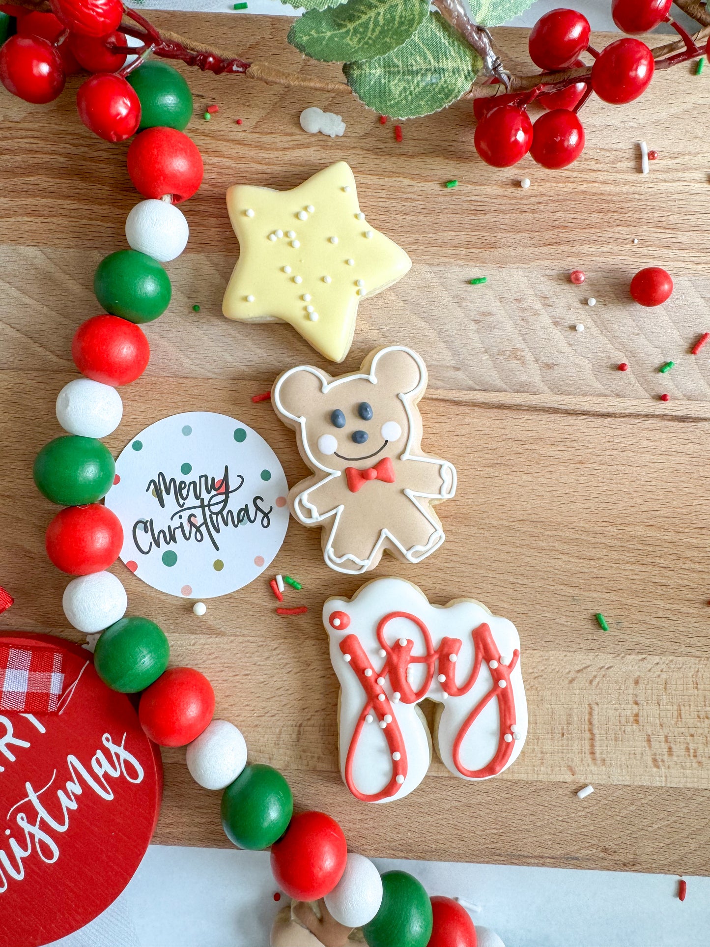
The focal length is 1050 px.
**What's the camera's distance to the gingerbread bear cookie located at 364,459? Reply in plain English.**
The camera sees the gingerbread bear cookie located at 364,459 at a depth of 29.5 centimeters.

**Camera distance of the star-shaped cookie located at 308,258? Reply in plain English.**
From the lens, the star-shaped cookie located at 308,258 is about 29.8 centimeters away.

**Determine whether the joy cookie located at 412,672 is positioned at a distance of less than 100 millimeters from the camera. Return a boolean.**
false

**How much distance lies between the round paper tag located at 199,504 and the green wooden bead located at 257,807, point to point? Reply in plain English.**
Going straight from the round paper tag located at 199,504 to the green wooden bead located at 257,807 covers 8.6 centimeters.

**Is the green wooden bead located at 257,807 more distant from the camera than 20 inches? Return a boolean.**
false

